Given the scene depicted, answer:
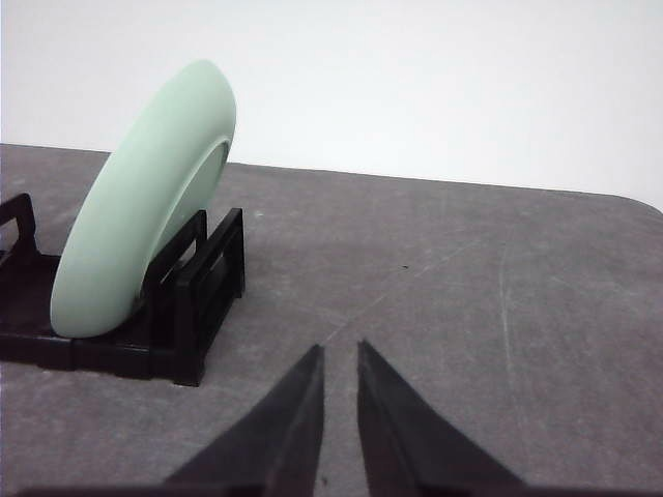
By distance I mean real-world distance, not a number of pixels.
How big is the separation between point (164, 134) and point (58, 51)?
1.957 feet

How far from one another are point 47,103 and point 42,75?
41 millimetres

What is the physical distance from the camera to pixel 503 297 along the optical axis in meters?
0.427

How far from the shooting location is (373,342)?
1.169ft

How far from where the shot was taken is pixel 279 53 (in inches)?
26.12

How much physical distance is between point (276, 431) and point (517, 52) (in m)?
0.684

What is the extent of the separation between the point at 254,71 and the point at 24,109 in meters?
0.367

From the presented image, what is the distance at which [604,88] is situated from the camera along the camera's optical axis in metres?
0.655

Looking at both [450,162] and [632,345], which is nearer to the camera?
[632,345]

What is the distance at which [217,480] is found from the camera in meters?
0.068

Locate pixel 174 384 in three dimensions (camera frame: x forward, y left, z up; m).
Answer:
(0.303, 0.107, -0.089)

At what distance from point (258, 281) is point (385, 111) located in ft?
1.240

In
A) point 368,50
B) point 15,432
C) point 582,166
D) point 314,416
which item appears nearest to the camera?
point 314,416

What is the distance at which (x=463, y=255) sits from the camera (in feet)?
1.635

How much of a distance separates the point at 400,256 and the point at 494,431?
226 millimetres

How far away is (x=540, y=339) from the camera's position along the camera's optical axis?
374 mm

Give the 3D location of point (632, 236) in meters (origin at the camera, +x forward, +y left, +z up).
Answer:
(0.574, -0.356, 0.013)

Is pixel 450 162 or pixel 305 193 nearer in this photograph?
pixel 305 193

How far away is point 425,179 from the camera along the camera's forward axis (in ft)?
2.376

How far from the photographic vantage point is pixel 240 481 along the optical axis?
68mm

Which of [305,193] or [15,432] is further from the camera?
[305,193]

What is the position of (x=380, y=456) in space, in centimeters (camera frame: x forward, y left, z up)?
(9.0, -0.8, -4.0)

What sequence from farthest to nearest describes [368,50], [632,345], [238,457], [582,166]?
[582,166], [368,50], [632,345], [238,457]
